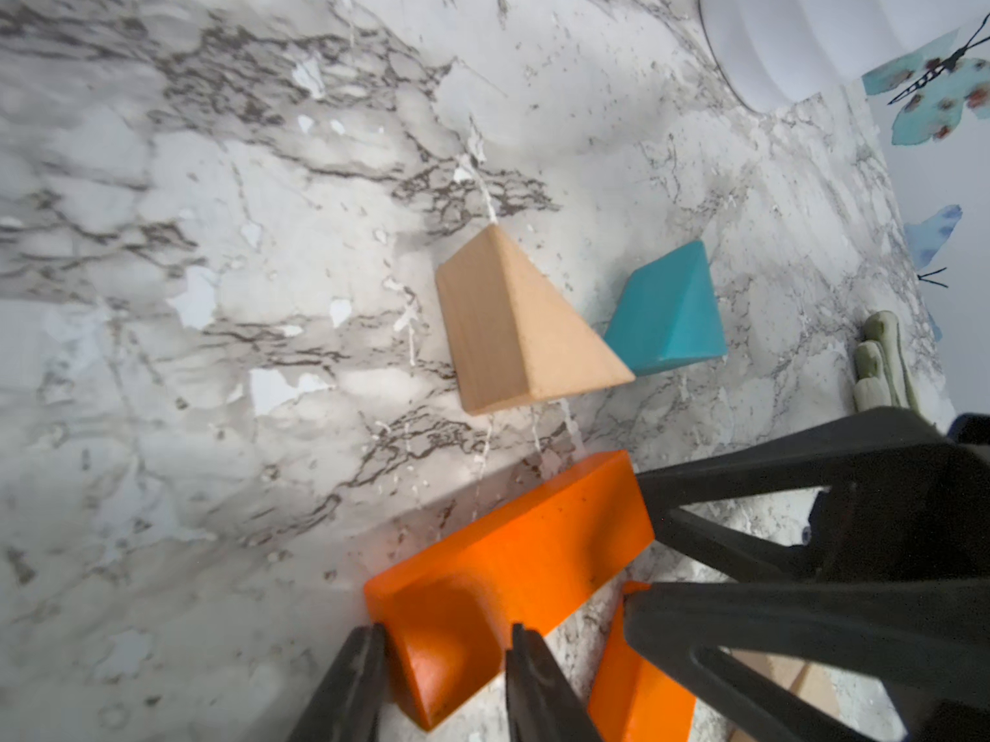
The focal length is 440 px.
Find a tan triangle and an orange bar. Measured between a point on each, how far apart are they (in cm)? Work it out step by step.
Tan triangle: pixel (529, 353), depth ≈ 10.2 cm
Orange bar: pixel (524, 564), depth ≈ 10.4 cm
Offset in the image plane ≈ 4.7 cm
Depth offset = 10.4 - 10.2 = 0.2 cm
Straight-line distance = sqrt(offset in the image plane^2 + depth offset^2) = sqrt(4.7^2 + 0.2^2) = 4.7 cm
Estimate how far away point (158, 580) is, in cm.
8.1
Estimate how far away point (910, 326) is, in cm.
41.5
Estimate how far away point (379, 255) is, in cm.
11.8
